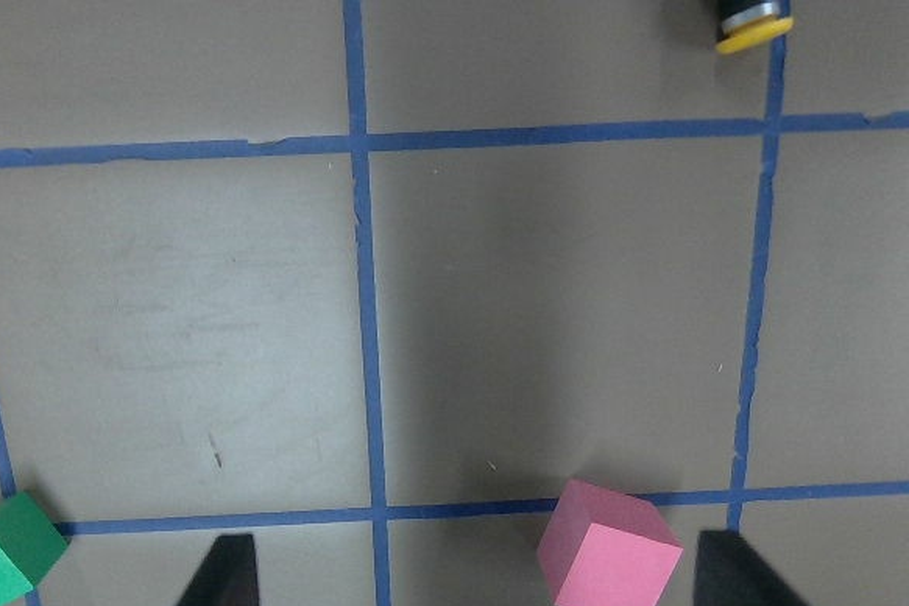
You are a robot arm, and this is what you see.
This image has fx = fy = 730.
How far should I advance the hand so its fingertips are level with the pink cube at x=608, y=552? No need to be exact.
10 in or so.
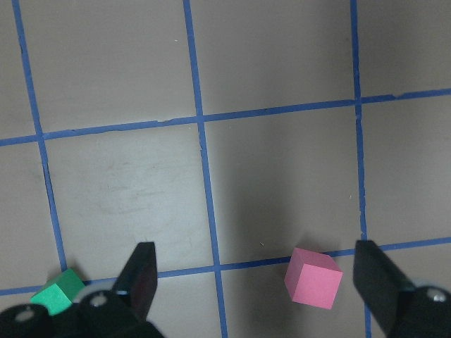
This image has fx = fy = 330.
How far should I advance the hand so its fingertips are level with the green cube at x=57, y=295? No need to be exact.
11 in or so.
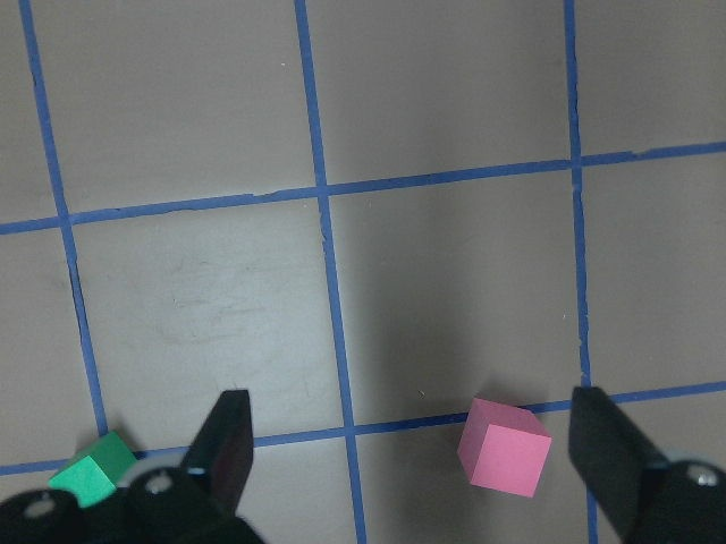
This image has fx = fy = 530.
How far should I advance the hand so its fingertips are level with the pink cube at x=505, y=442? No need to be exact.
11 in or so.
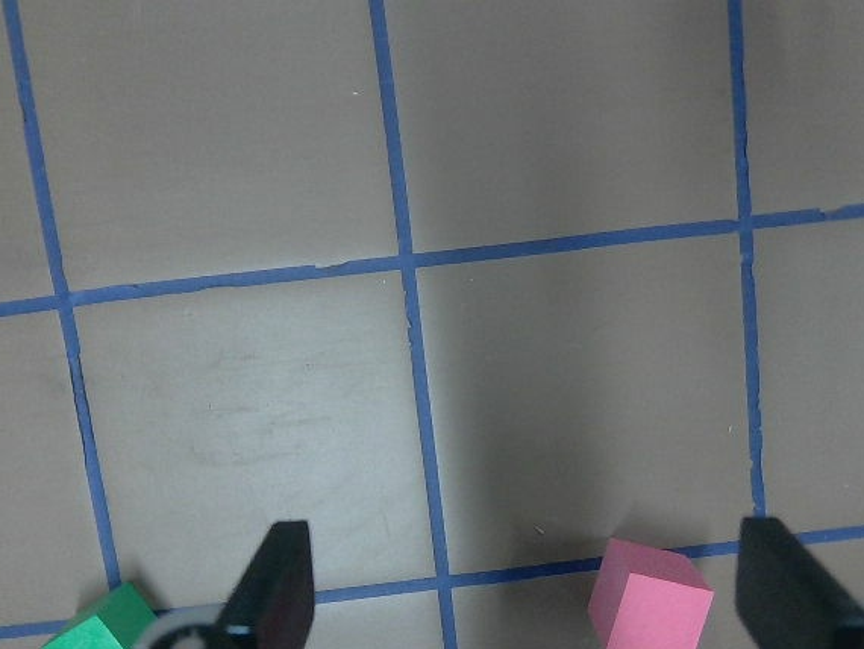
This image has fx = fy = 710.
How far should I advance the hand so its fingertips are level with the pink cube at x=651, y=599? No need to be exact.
11 in or so.
